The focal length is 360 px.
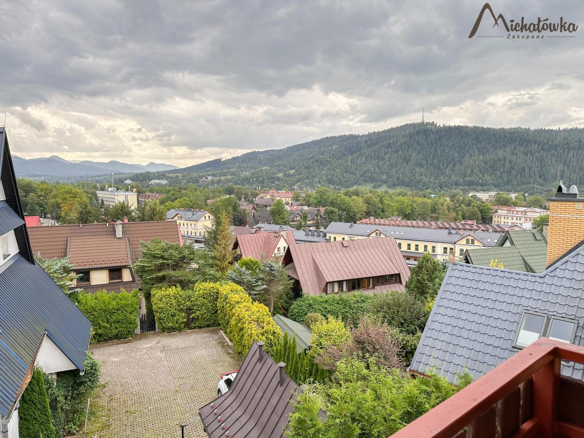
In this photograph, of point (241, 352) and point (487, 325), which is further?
point (241, 352)

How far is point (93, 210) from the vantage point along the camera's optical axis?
57469 mm

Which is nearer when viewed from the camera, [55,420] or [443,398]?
[443,398]

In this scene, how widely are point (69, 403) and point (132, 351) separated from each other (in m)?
6.17

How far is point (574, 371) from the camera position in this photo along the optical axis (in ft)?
19.5

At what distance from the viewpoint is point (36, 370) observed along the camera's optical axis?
26.7 feet

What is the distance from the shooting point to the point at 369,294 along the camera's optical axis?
23.2 m

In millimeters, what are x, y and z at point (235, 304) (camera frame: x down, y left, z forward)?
(3889, 2559, 16578)

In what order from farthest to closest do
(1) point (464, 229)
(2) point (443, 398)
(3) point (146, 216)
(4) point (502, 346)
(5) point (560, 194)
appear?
1. (1) point (464, 229)
2. (3) point (146, 216)
3. (5) point (560, 194)
4. (4) point (502, 346)
5. (2) point (443, 398)

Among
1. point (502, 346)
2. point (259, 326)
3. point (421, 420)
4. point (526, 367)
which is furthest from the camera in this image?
point (259, 326)

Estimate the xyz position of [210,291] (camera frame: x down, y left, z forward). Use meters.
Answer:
(3.82, 4.29, 19.08)

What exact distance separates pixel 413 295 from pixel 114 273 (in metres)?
18.0

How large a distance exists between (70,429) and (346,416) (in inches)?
363

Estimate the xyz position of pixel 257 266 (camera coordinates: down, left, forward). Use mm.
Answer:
(3032, 2198, 23125)

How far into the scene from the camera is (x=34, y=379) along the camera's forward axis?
8.14m

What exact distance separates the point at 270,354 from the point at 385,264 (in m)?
15.4

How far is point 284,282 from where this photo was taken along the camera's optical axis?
2245cm

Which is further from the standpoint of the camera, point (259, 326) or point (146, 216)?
point (146, 216)

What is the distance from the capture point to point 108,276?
22.9 meters

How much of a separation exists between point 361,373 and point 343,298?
44.1ft

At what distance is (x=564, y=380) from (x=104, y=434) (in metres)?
12.6

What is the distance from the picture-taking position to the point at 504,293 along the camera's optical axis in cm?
957

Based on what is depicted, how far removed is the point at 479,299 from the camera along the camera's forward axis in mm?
9859
